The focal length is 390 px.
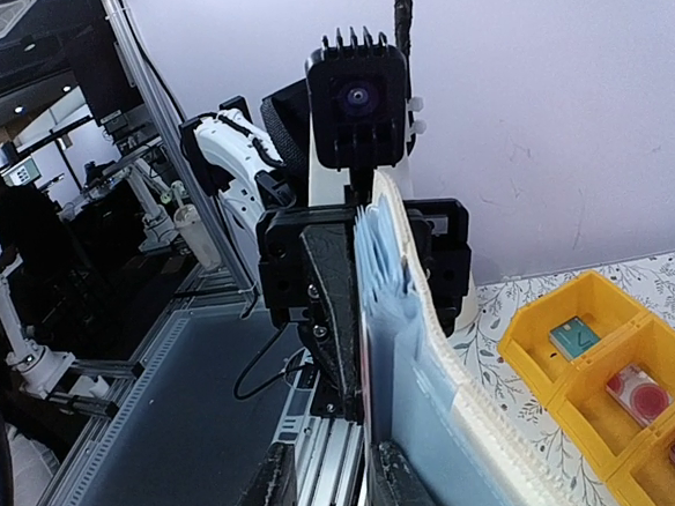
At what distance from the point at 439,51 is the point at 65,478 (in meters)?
0.981

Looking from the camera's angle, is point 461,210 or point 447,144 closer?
point 461,210

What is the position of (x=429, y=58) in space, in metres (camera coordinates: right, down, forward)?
(0.138, -0.290, 0.528)

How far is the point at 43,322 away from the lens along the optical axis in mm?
2474

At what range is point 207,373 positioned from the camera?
69.0cm

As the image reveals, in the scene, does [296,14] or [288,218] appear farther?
[296,14]

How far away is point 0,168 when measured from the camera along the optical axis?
7.799 ft

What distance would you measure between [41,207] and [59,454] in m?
2.402

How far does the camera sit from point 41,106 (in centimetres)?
351.9

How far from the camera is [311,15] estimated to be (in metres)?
0.522

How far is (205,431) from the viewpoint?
1.861 feet

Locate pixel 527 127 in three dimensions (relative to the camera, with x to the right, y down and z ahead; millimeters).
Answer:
(300, -197, 551)

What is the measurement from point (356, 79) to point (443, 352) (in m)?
0.101

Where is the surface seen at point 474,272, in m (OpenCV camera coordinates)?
(0.262, 0.036, 0.723)

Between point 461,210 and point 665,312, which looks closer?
point 461,210

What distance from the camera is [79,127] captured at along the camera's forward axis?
3233mm

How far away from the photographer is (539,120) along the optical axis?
54.0cm

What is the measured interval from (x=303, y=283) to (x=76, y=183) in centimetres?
395.5

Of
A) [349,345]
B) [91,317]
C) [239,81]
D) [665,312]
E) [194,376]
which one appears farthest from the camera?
[91,317]

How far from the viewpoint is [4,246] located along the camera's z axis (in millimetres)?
1994

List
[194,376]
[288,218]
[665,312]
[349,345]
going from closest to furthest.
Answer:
[349,345]
[288,218]
[665,312]
[194,376]

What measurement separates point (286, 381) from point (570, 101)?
0.638 m

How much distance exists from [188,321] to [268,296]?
74.5 cm
